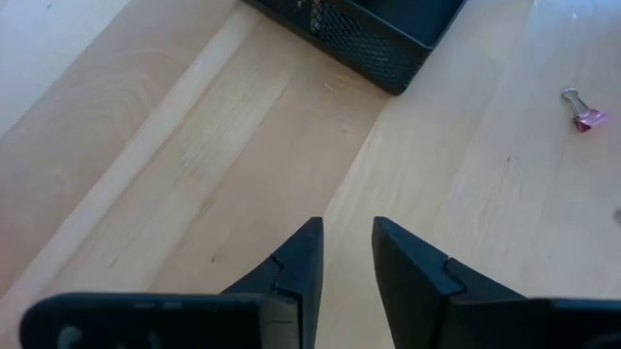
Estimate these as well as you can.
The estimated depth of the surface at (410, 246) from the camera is 8 centimetres.
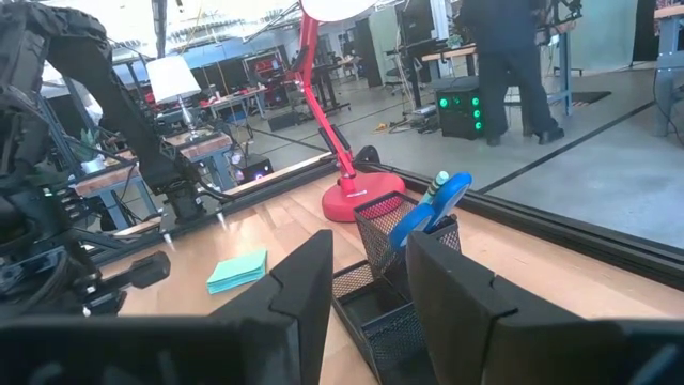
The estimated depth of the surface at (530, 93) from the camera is 285 centimetres.
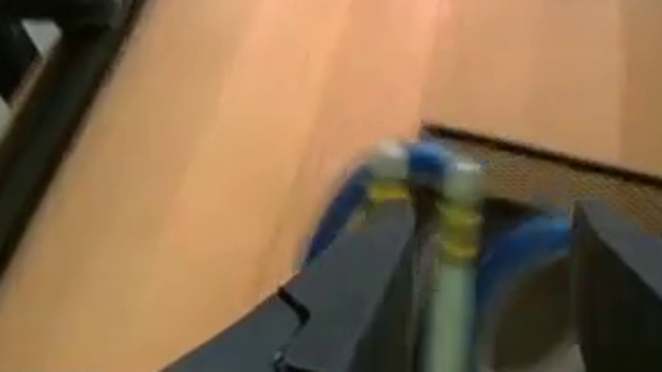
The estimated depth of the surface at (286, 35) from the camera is 37 centimetres.
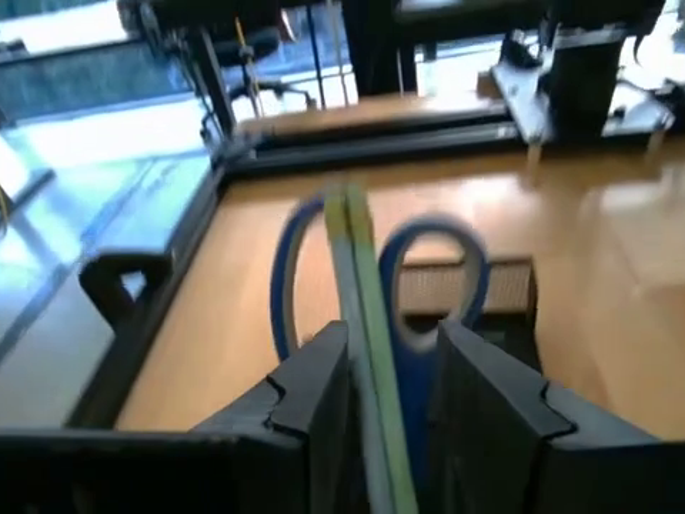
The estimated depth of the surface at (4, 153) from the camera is 308 centimetres.
